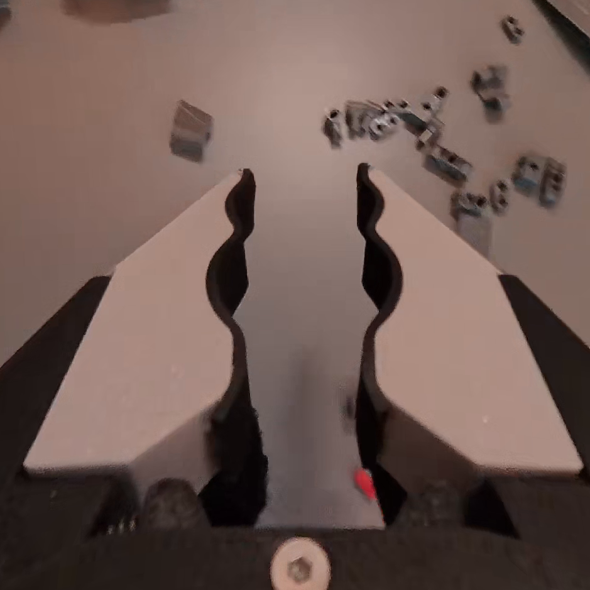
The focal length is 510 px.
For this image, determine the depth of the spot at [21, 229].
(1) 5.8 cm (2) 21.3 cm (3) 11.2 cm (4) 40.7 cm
(2) 21.3 cm
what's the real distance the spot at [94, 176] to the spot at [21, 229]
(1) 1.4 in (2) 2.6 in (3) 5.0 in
(1) 1.4 in
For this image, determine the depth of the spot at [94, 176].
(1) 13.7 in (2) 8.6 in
(2) 8.6 in
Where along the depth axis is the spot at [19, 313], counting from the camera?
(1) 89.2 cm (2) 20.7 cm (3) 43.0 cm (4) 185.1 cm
(2) 20.7 cm
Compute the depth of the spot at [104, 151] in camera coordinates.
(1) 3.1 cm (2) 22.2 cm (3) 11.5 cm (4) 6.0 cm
(2) 22.2 cm
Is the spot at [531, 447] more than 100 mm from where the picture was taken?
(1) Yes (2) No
(2) No
